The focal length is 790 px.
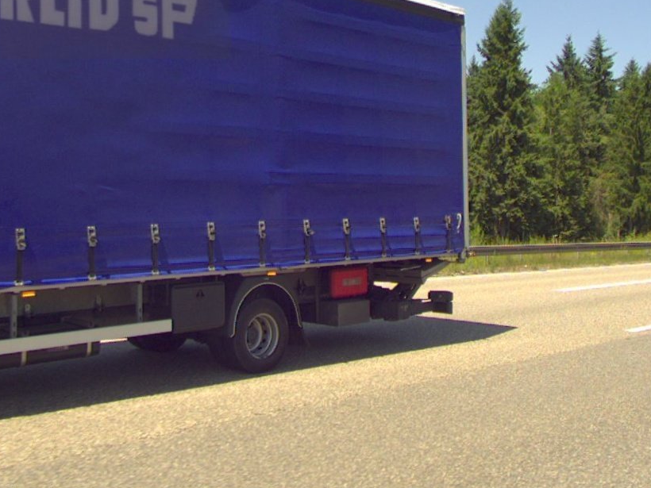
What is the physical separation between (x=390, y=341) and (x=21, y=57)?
5798 millimetres

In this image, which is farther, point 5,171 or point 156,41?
point 156,41

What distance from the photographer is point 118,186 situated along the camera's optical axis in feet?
20.7

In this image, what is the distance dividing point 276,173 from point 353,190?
1113 mm

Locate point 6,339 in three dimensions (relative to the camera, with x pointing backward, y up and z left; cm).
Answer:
(-582, -70, 243)

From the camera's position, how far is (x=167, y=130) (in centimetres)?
668

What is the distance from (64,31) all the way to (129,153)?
1.07 meters

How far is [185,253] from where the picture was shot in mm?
6837

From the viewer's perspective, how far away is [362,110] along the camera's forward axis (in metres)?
8.51

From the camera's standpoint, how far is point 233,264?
7247mm

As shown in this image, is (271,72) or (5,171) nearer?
(5,171)

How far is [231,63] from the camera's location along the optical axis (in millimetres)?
7178

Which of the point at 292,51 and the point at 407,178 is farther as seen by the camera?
the point at 407,178

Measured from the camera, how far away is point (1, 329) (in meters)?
5.80

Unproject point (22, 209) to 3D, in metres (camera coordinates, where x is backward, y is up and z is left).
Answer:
(-5.81, 0.25, 2.30)

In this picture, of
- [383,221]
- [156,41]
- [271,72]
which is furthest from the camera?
[383,221]

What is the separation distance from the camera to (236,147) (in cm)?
727

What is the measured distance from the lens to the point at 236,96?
7265 millimetres

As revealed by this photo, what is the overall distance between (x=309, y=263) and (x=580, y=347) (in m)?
3.78

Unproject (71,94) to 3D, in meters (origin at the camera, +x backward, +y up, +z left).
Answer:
(-6.00, 1.13, 1.99)

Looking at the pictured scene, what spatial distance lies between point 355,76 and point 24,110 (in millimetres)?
3779

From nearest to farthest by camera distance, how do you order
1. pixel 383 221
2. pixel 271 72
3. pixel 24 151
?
pixel 24 151, pixel 271 72, pixel 383 221

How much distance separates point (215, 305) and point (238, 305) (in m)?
0.25
